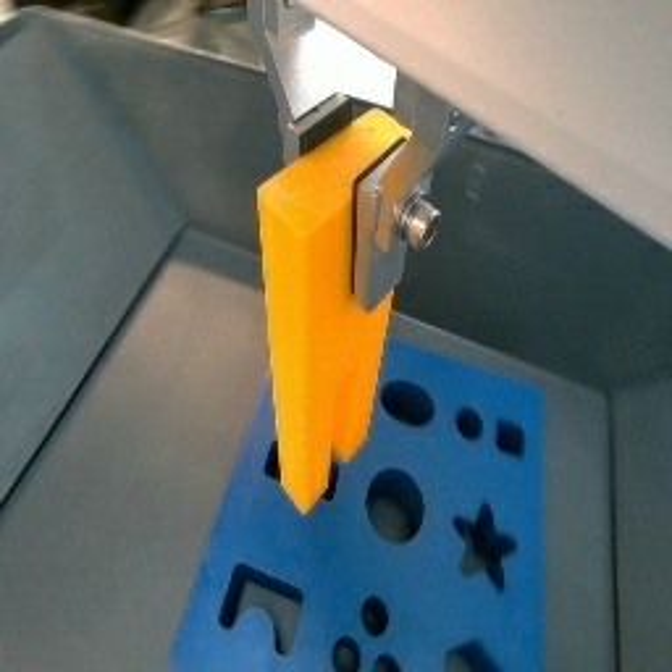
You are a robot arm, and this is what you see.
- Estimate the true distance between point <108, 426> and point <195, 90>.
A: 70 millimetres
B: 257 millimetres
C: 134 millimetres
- B
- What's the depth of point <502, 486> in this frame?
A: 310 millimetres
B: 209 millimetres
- A
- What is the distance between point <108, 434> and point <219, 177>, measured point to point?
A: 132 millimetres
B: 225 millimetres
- B
